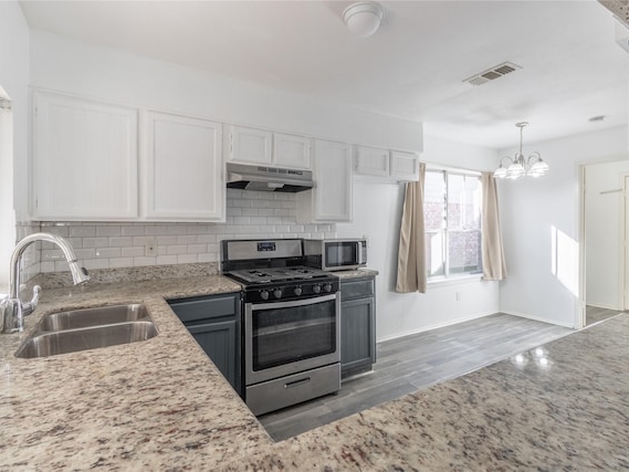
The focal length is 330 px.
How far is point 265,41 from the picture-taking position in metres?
2.12

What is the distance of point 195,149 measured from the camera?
2.47m

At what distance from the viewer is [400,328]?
162 inches

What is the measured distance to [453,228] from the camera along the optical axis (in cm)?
471

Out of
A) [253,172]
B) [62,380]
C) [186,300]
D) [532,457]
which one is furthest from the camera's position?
[253,172]

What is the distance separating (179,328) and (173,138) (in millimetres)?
1559

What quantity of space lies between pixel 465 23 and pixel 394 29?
41 centimetres

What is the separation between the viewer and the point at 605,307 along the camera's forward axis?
535cm

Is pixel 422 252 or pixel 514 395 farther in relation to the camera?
pixel 422 252

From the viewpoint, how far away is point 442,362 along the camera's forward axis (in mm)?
3337

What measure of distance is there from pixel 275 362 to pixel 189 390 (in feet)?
5.45

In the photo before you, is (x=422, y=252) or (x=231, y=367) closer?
(x=231, y=367)

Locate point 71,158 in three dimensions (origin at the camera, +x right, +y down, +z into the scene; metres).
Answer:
(-1.53, -0.49, 2.12)

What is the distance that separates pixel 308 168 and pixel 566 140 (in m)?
3.70

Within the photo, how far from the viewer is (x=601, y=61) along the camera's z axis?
2337 millimetres

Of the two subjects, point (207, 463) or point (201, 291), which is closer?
point (207, 463)

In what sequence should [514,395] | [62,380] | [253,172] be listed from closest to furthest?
[514,395] → [62,380] → [253,172]

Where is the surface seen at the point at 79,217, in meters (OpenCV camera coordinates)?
(-1.49, -0.12, 2.14)

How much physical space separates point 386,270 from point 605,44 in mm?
2727

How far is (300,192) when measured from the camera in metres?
3.14

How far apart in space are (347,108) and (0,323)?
2858 mm

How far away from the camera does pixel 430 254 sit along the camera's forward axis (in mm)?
4475

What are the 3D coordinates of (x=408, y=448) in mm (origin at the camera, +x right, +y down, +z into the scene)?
(147, 332, 517)
